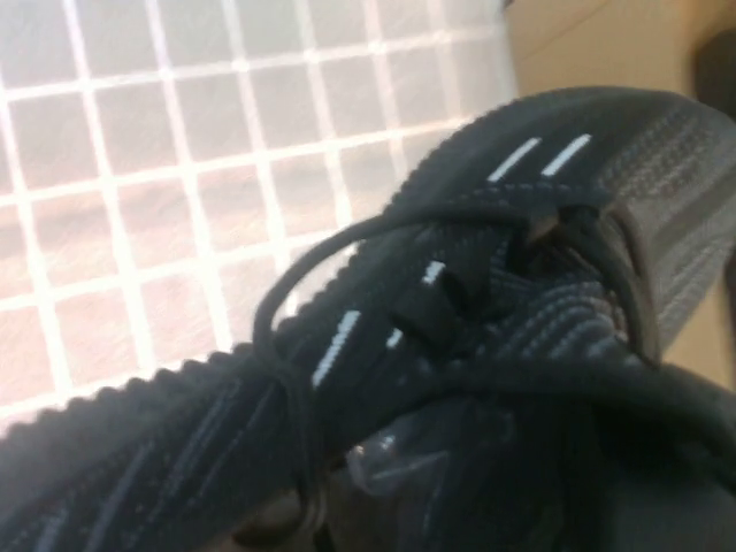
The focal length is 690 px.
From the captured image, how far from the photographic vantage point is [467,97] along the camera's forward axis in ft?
1.343

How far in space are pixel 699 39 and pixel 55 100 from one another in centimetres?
39.0

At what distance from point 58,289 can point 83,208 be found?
0.041 meters

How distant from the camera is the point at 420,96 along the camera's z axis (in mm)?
400

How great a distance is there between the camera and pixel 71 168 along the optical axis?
13.40 inches

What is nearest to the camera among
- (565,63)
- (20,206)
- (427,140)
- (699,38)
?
(20,206)

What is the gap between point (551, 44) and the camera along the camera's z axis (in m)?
0.373

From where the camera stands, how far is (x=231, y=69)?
1.200ft

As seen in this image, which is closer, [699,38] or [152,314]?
[152,314]

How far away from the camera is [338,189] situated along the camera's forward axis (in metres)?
0.382

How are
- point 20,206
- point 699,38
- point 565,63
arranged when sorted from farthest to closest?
point 699,38
point 565,63
point 20,206

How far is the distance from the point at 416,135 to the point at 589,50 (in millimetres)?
101

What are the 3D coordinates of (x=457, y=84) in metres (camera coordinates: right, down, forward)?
(0.058, -0.117, 0.407)

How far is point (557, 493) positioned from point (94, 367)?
0.933 ft

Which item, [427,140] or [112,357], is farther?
[427,140]

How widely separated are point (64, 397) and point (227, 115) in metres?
0.163

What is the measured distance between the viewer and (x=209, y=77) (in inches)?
14.25

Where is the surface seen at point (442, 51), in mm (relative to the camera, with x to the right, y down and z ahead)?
(49, -136, 405)

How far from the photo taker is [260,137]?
36.9cm

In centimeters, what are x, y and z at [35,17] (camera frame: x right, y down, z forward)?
(-15.6, -12.9, 33.8)

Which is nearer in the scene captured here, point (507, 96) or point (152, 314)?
point (152, 314)

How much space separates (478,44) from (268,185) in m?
0.155

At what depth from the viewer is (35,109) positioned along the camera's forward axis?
0.336 m
